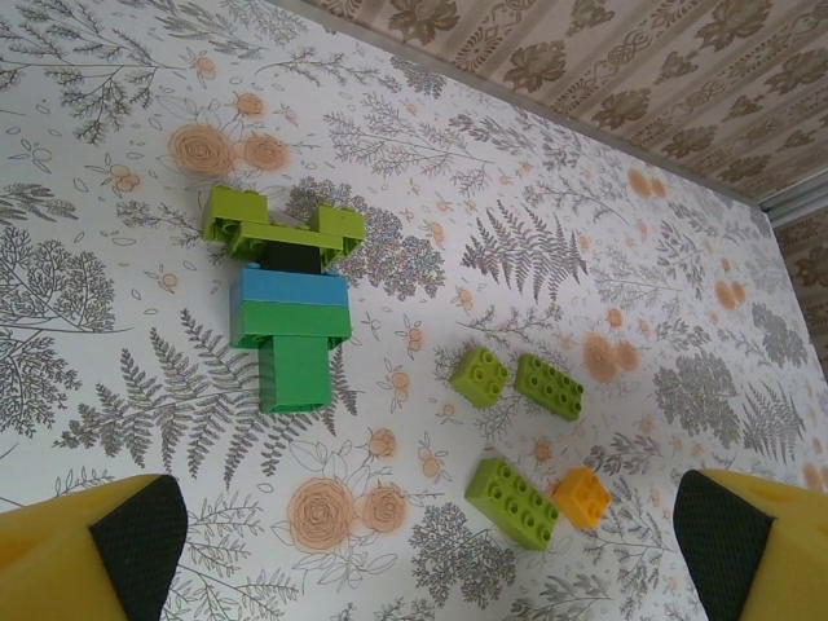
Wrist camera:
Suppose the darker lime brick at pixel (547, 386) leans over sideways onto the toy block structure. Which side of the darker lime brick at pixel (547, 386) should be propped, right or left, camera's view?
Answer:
left
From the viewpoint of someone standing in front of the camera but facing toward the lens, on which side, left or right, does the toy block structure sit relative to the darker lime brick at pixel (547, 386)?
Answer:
right
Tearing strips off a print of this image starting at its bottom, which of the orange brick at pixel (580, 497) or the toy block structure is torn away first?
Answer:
the orange brick
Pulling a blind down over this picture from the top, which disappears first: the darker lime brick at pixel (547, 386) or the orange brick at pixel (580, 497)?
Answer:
the darker lime brick
